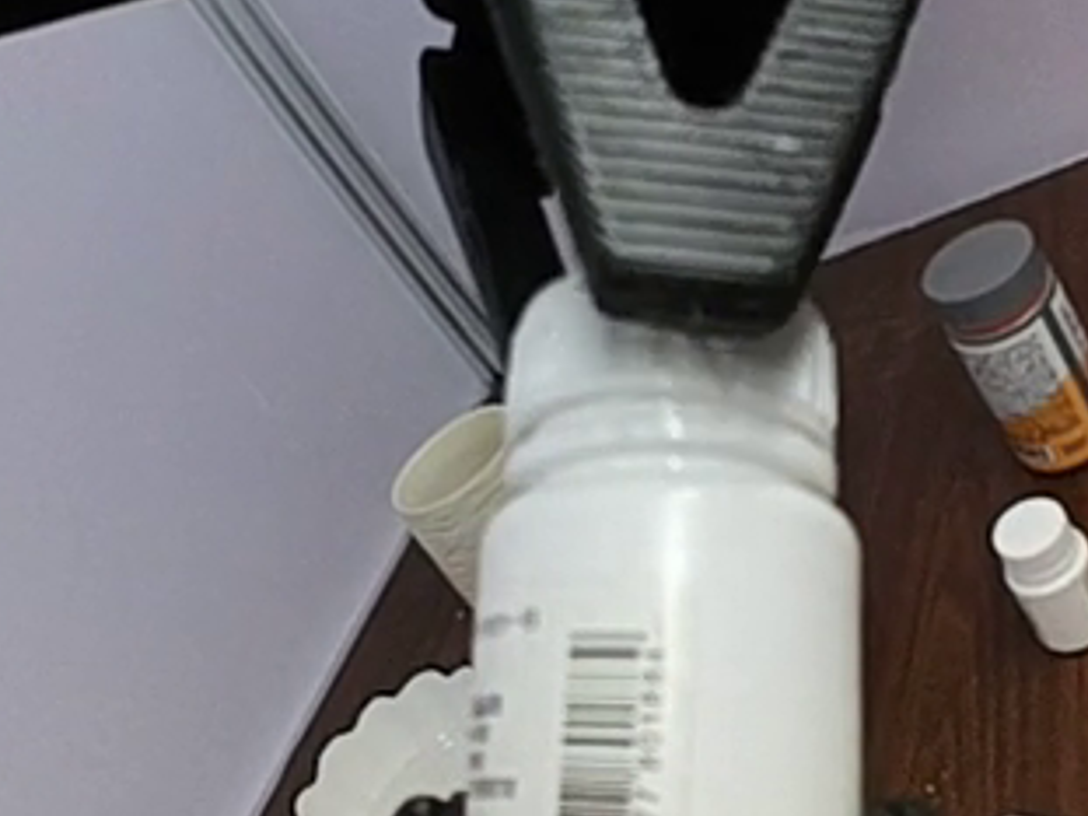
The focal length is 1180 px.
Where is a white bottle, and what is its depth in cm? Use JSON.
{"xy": [666, 772], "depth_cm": 7.6}
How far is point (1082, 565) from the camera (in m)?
0.399
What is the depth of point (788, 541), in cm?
8.7
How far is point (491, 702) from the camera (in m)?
0.085
